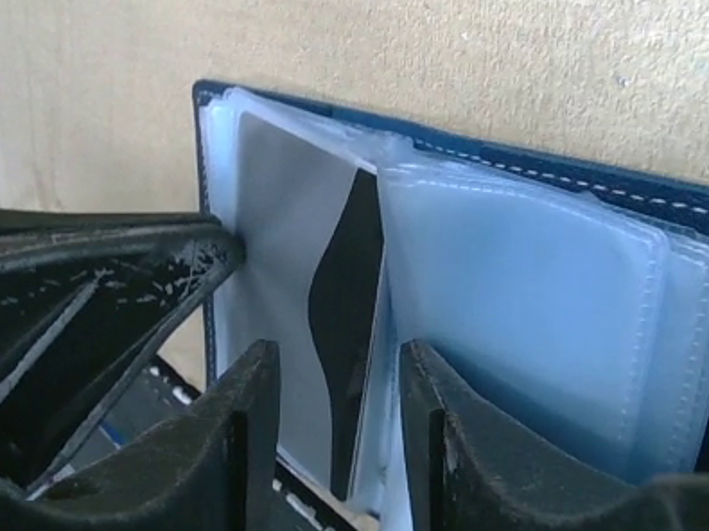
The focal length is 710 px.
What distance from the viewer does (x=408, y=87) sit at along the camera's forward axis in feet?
0.450

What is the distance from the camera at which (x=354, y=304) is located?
154mm

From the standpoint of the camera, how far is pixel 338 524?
20.4cm

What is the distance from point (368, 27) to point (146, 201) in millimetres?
131

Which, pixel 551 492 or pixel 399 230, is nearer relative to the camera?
pixel 551 492

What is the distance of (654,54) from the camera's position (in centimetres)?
10.0

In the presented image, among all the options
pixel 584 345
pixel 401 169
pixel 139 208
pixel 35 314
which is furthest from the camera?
pixel 139 208

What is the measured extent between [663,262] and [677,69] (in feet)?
0.089

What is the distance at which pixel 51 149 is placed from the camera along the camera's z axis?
30.4 centimetres

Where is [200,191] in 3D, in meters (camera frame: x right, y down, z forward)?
(-0.043, -0.021, 0.198)

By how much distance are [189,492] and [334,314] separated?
0.091 meters

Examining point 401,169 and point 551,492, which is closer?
point 551,492

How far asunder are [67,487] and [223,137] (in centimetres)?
12.0

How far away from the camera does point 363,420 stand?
16.4 cm

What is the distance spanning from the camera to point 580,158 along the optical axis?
113 millimetres

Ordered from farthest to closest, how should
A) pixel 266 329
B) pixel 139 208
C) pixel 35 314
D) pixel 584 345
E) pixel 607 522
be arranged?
pixel 139 208
pixel 266 329
pixel 35 314
pixel 584 345
pixel 607 522

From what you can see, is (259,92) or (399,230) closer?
(399,230)

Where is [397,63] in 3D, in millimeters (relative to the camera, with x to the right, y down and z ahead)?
(8, -39, 138)

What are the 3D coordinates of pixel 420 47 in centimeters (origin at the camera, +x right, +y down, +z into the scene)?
(1.2, -4.1, 13.2)

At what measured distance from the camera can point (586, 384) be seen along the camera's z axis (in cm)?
11.3

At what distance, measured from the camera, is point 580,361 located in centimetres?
11.3

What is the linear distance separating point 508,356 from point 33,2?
0.243m
